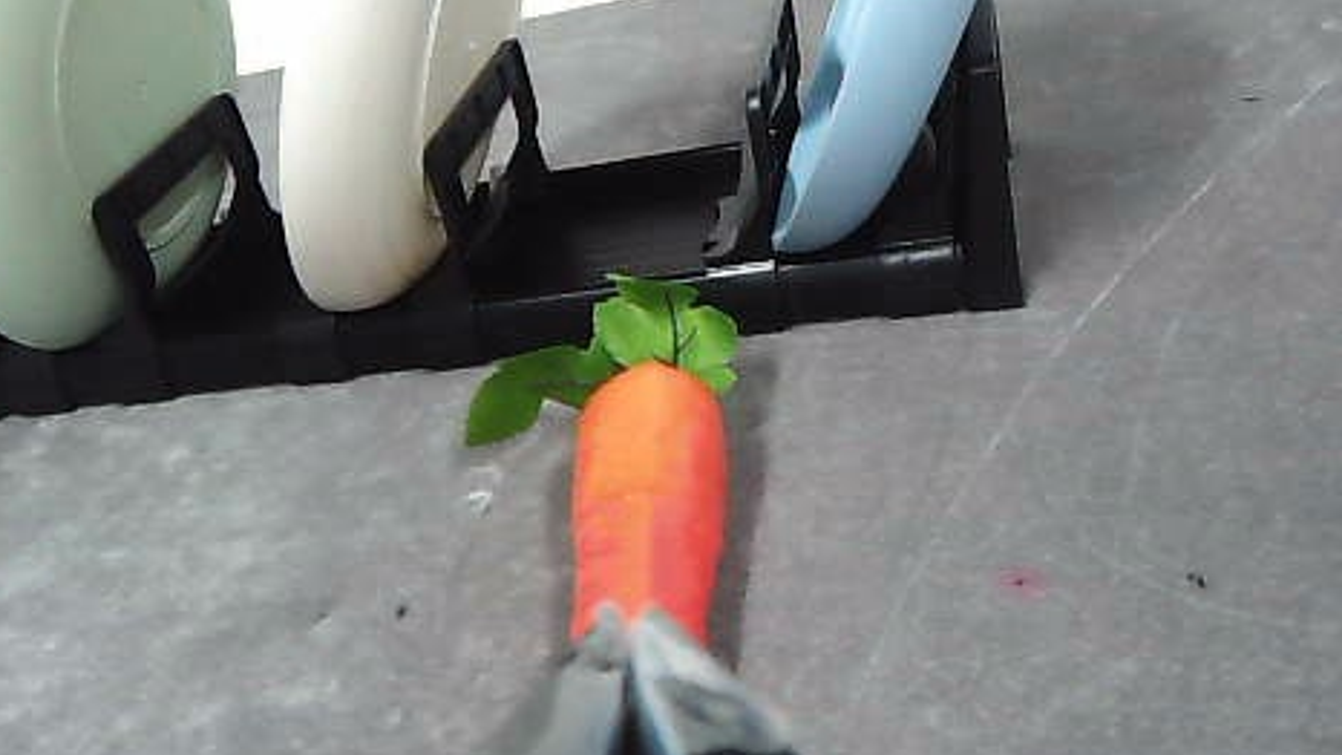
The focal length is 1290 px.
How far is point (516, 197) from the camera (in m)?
0.506
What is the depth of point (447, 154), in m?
0.429
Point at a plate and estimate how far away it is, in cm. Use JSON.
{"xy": [67, 36], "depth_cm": 42.0}
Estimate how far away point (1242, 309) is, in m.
0.361
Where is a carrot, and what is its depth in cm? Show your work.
Pixel: (649, 491)
Edges: (574, 498), (724, 504)
Size in the image = √((724 − 574)² + (504 − 498)²) = 150 px
True size ≈ 3.7 cm
Depth = focal length × true size / size in the image = 1290 × 3.7 / 150 = 31.8 cm
